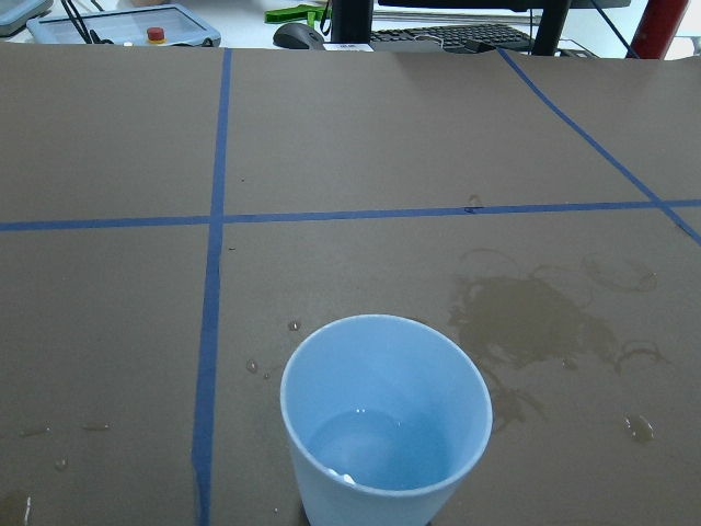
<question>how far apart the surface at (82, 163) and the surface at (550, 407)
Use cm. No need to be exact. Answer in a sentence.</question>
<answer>Measured in 3D, the distance from the surface at (82, 163) to the surface at (550, 407) is 42 cm.</answer>
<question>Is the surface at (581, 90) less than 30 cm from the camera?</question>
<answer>no</answer>
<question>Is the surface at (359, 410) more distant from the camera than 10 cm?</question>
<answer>yes</answer>
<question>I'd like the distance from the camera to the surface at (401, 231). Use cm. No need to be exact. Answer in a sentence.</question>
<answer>The range from the camera to the surface at (401, 231) is 40 cm.</answer>
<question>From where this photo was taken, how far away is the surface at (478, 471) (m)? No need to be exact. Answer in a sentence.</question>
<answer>Measured from the camera, the surface at (478, 471) is 0.26 m away.</answer>
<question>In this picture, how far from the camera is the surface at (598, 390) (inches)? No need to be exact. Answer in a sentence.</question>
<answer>From the lens, the surface at (598, 390) is about 12 in away.</answer>
